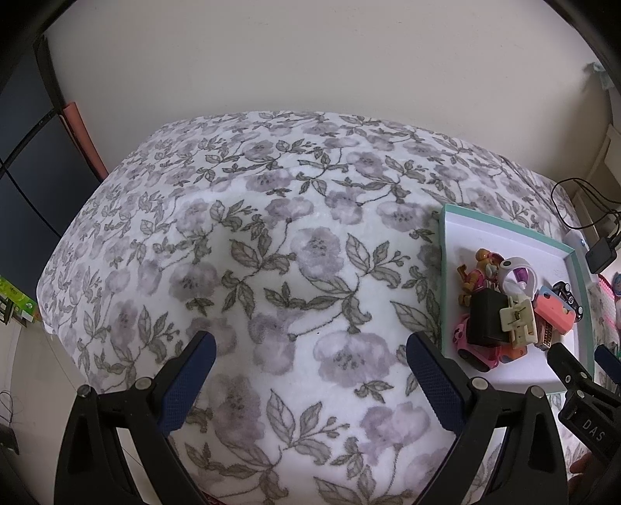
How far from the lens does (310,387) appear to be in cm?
20.5

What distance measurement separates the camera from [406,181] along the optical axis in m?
0.337

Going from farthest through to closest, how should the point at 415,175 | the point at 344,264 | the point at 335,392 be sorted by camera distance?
the point at 415,175 → the point at 344,264 → the point at 335,392

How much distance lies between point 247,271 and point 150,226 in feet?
0.731

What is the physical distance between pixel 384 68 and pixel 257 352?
0.571m

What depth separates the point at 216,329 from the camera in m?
0.241

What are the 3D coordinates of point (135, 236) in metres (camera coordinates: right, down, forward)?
(-0.303, -0.053, 0.332)

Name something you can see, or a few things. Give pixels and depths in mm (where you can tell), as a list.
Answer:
- flowered blanket [248,241]: 299 mm
- tray [446,280]

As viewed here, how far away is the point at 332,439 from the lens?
176 mm

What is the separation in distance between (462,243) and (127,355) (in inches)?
18.32

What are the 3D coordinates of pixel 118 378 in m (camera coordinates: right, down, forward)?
(-0.249, 0.145, 0.210)

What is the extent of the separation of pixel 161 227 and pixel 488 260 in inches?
18.31

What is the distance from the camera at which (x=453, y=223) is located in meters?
0.285

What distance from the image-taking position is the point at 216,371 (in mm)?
217

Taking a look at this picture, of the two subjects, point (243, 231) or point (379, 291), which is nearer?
point (379, 291)

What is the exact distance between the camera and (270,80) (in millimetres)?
459

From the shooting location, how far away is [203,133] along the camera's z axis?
0.503 metres

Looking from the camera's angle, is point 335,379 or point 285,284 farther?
point 285,284
